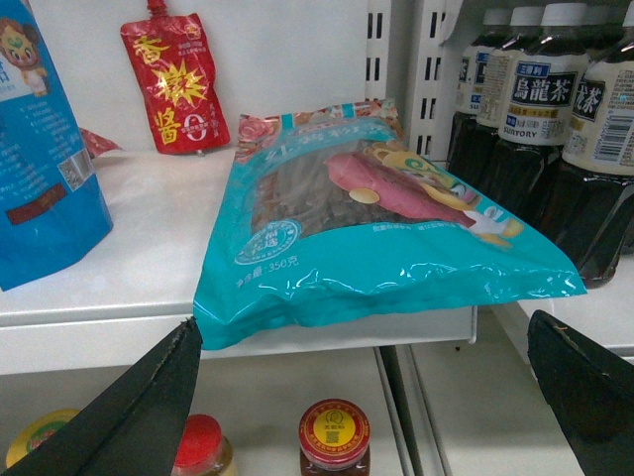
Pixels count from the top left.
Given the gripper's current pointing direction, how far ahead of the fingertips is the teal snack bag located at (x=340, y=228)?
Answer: About 0.131 metres.
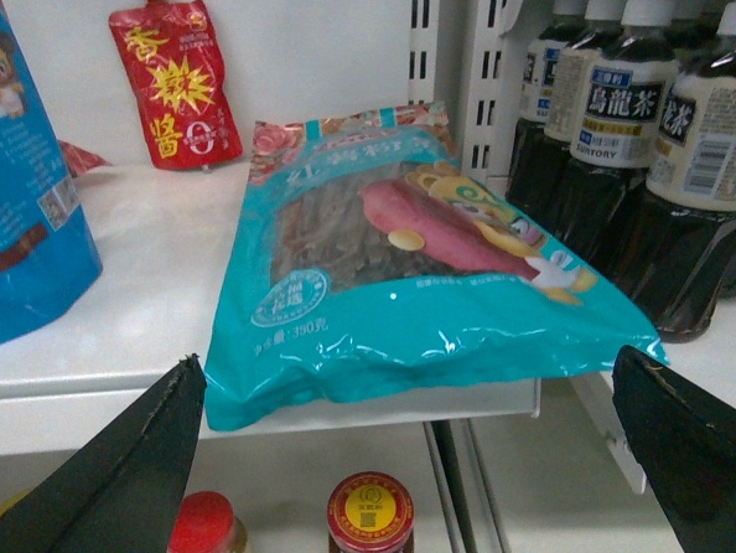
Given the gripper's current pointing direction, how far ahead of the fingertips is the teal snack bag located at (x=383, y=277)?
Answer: About 0.136 metres.
